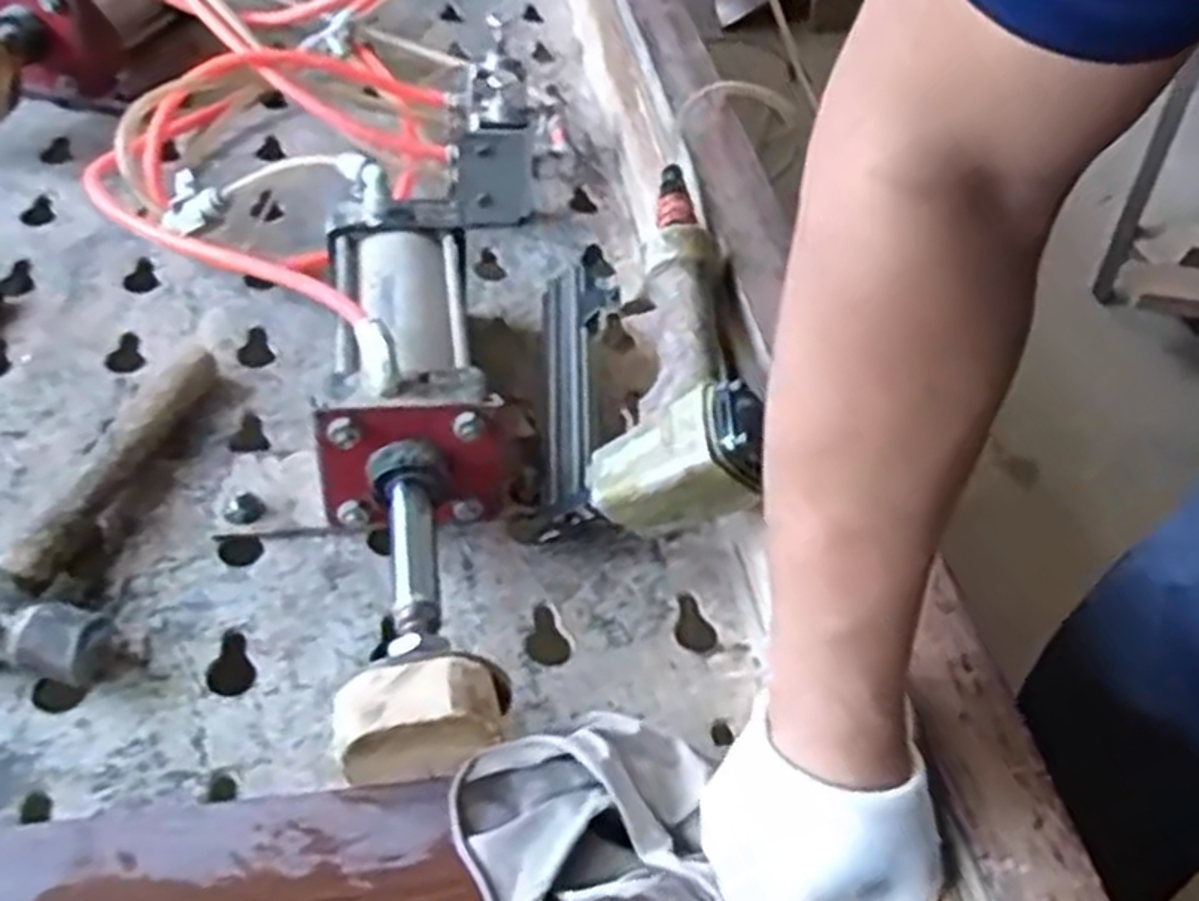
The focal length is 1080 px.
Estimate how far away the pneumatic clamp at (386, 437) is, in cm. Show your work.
Edge pixels: (335, 155), (453, 774)
Physical span ≈ 37.1 cm
Span in pixels = √((453 - 335)² + (774 - 155)²) = 630 px
Distance from the camera = focal length × physical span / span in pixels = 1080 × 37.1 / 630 = 63.6 cm
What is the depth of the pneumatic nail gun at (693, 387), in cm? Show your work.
Edge pixels: (670, 163), (663, 529)
Physical span ≈ 23.6 cm
Span in pixels = √((670 - 663)² + (529 - 163)²) = 366 px
Distance from the camera = focal length × physical span / span in pixels = 1080 × 23.6 / 366 = 69.6 cm
